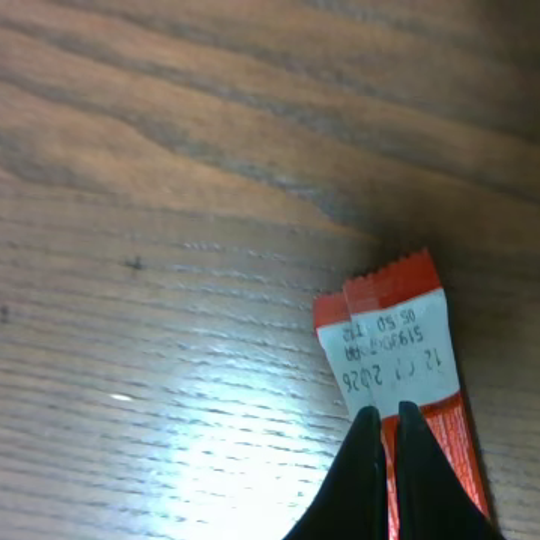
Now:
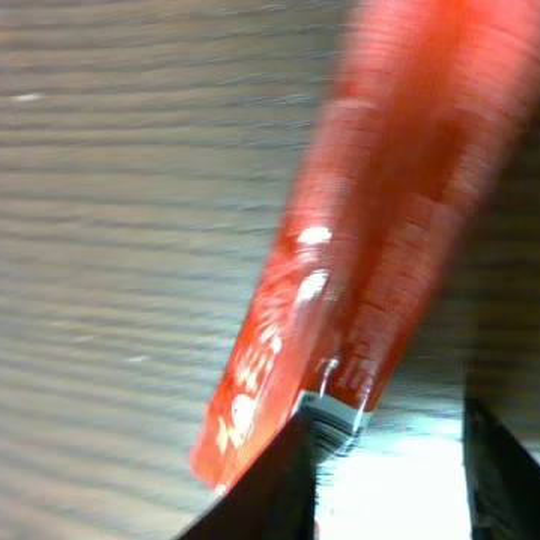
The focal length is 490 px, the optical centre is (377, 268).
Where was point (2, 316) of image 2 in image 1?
out of view
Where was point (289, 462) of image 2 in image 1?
on the gripper
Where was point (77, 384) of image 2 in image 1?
out of view
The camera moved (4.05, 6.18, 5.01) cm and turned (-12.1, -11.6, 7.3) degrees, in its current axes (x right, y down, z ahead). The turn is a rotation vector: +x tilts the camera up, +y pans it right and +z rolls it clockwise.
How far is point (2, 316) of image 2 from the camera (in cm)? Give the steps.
Same point in image 1: out of view, so can't triangulate
Depth ≈ 11.3 cm
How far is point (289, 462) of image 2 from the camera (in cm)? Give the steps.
Same point in image 1: it moves with the camera, so can't triangulate
Depth ≈ 7.0 cm
